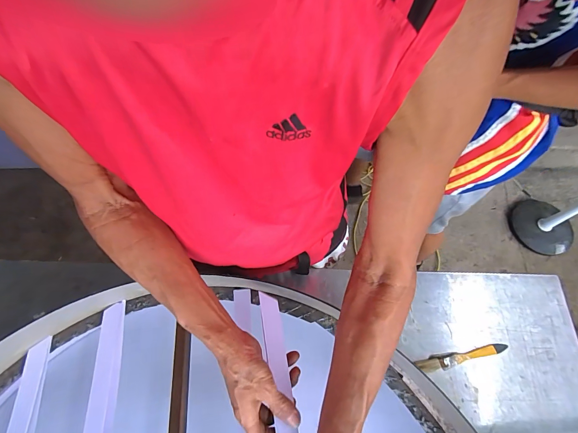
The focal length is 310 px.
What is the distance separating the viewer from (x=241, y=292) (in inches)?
21.06

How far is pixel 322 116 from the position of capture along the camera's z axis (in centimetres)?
22.6

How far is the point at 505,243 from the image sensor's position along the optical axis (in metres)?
1.436

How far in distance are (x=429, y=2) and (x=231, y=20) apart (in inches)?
4.30

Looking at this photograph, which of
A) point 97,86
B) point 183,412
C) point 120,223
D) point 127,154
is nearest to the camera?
point 97,86

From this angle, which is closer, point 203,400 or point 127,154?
point 127,154

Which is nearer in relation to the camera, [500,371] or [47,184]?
[500,371]

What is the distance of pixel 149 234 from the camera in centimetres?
39.8

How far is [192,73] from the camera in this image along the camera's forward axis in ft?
0.623

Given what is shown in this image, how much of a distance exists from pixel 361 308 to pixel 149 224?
0.286m

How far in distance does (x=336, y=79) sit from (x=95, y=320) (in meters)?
0.550

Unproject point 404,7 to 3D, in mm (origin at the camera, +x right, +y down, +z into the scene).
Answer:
(64, -117, 175)

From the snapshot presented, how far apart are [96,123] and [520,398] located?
734 millimetres

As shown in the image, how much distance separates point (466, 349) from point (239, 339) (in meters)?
0.434

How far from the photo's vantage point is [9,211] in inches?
58.97

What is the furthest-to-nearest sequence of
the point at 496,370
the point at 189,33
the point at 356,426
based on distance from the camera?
1. the point at 496,370
2. the point at 356,426
3. the point at 189,33

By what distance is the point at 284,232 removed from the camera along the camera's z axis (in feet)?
1.337

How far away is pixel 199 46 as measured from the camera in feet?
0.588

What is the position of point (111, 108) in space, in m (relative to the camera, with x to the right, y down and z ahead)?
(-0.125, -0.076, 0.219)

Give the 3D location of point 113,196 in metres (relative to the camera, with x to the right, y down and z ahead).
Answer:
(-0.211, -0.024, 0.375)

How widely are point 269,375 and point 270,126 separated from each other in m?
0.304

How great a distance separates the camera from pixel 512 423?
1.733 ft

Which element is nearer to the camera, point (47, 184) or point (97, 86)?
point (97, 86)
